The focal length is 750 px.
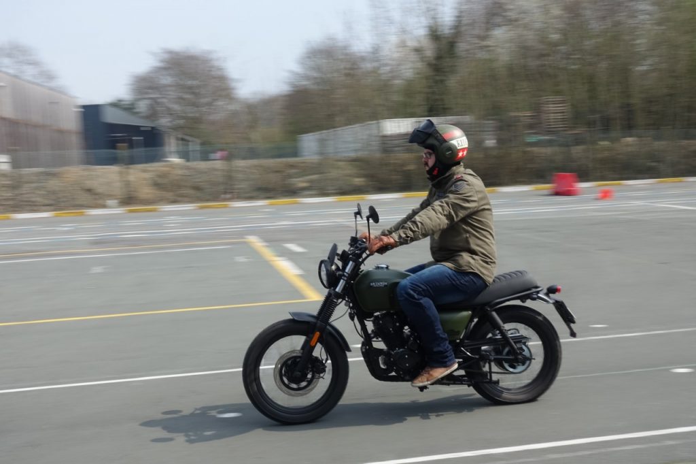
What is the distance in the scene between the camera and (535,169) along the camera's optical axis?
35.0m

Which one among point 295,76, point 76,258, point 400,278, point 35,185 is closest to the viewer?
point 400,278

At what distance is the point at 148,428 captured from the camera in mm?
5195

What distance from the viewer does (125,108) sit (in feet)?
228

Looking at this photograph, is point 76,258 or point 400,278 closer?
point 400,278

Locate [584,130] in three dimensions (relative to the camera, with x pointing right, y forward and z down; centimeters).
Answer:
(1146, 3656, -490)

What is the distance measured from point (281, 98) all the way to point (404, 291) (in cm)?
4191

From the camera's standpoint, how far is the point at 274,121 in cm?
4641

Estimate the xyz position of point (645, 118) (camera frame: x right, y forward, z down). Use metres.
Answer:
(14.83, 37.56, -5.68)

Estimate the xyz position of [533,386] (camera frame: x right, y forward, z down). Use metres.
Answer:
(1.36, 5.49, 1.12)

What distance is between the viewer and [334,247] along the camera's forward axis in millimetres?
5145

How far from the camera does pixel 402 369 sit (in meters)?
5.17

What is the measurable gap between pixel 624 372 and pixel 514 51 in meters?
31.2

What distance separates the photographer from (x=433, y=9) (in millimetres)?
35219

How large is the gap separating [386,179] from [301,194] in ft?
12.8

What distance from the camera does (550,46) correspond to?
3656cm

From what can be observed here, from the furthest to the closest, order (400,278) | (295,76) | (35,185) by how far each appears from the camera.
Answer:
1. (295,76)
2. (35,185)
3. (400,278)

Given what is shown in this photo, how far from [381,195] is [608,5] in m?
15.6

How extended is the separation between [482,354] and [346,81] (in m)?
32.1

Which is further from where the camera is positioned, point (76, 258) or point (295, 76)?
point (295, 76)

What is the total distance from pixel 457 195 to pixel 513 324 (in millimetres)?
1075

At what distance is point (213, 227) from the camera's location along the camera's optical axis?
66.7ft
